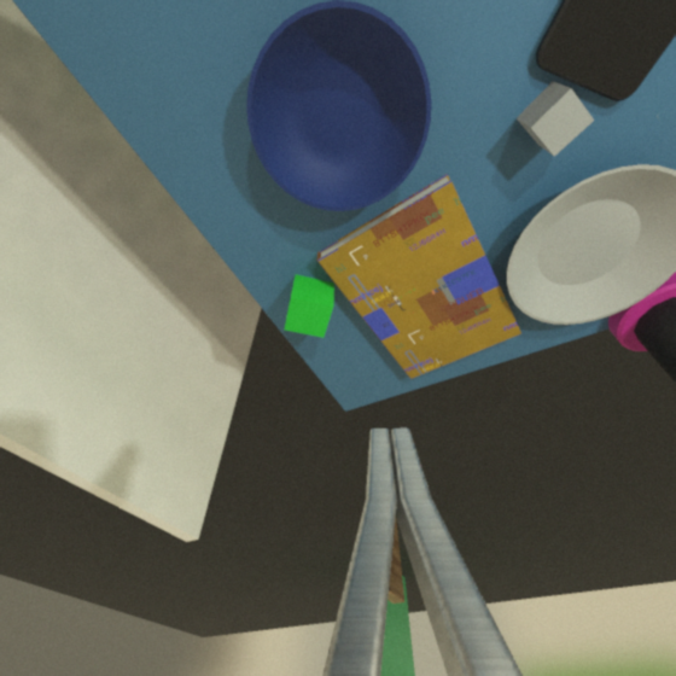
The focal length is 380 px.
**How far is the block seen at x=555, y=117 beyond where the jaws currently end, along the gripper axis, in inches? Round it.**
roughly 9 inches

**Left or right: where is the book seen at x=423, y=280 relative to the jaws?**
right

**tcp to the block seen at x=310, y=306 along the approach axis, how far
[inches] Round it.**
roughly 9 inches

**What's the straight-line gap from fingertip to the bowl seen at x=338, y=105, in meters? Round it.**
roughly 0.26 meters

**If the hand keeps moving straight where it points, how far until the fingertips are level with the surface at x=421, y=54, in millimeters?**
roughly 261 millimeters

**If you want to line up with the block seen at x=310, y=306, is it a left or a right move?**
left

